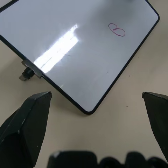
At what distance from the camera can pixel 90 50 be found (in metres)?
0.211

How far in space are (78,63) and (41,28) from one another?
0.070 meters

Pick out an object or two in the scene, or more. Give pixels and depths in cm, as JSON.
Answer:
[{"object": "small black knob", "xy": [27, 74], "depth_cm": 16.7}]

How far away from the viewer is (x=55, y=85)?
180mm

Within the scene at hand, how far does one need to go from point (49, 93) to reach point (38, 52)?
96 millimetres

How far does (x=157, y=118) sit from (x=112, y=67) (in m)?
0.147

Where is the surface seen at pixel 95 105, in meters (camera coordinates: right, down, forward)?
(0.015, 0.030, 0.190)

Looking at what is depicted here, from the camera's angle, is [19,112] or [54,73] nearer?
[19,112]

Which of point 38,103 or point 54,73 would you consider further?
point 54,73

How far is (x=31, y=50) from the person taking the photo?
176 millimetres

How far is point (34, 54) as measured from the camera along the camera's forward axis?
0.580ft

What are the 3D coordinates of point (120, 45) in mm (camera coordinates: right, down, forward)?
(63, -68, 238)

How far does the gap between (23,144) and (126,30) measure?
0.253 metres

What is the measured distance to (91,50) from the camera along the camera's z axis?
0.696 feet

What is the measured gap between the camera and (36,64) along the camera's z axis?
0.573 ft

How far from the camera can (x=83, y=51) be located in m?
0.206

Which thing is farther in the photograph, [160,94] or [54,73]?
[54,73]

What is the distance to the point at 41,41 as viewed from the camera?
18.4 centimetres
